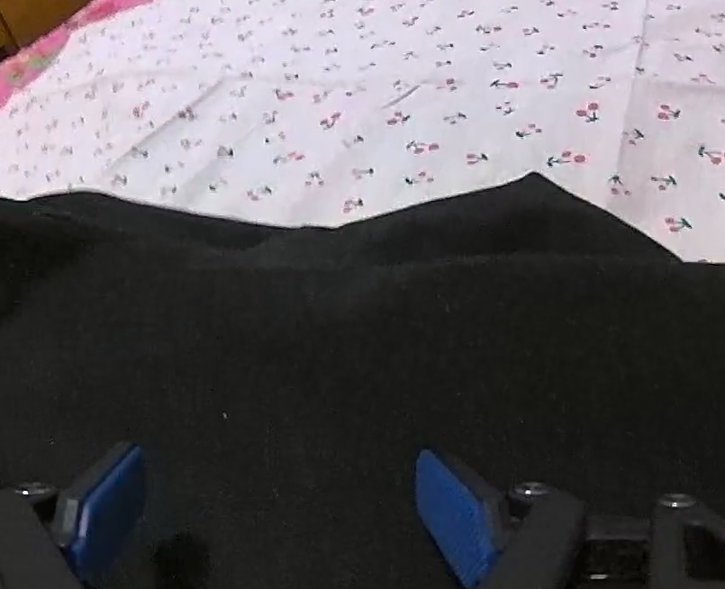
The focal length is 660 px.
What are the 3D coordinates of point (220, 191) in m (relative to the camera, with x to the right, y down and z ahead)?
(-0.078, -0.057, 0.363)

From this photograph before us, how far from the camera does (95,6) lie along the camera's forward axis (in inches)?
40.36

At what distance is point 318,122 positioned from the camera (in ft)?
1.341

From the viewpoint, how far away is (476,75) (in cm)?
40.4

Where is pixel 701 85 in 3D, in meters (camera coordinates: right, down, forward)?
(0.193, -0.115, 0.331)

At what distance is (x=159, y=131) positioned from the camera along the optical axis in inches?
17.14

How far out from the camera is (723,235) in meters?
0.248

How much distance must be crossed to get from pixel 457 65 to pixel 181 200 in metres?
0.200

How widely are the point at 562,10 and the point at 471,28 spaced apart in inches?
2.73

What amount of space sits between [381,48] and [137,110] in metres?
0.188

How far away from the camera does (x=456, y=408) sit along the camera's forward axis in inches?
5.77

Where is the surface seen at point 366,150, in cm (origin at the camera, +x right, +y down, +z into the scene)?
(0.3, -7.9, 36.6)

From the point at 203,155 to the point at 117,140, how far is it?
9.3 cm

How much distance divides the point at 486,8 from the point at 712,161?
0.847 feet

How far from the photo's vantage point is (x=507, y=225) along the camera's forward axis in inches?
8.84

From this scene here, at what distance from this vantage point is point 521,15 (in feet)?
1.483

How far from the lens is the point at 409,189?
32.8 cm
